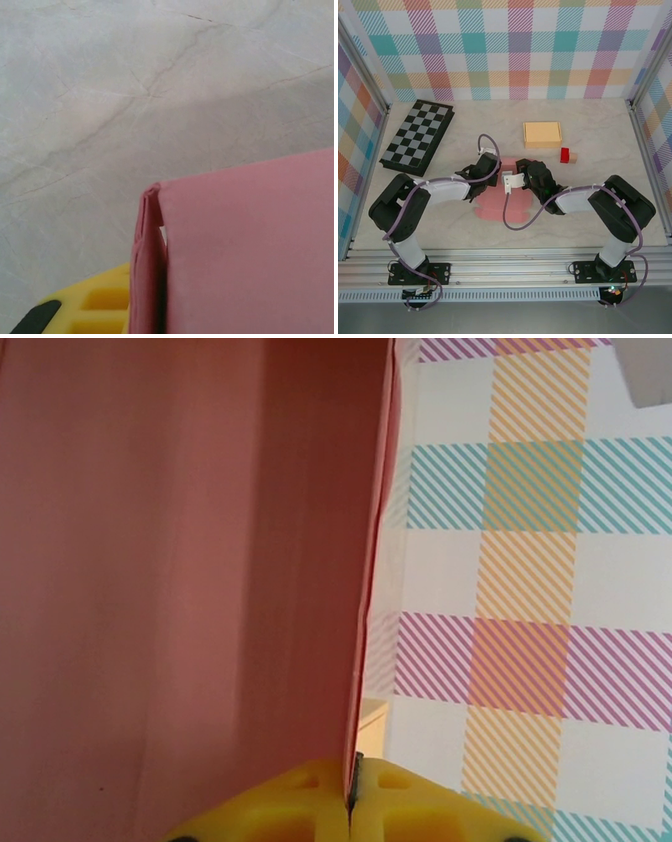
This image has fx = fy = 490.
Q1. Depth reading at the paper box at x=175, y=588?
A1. 101 mm.

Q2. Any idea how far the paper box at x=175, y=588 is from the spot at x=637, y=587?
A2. 453 mm.

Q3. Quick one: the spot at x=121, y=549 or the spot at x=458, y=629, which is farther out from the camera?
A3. The spot at x=458, y=629.

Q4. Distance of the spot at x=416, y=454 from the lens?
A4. 511 mm.

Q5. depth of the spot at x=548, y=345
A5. 469 mm.

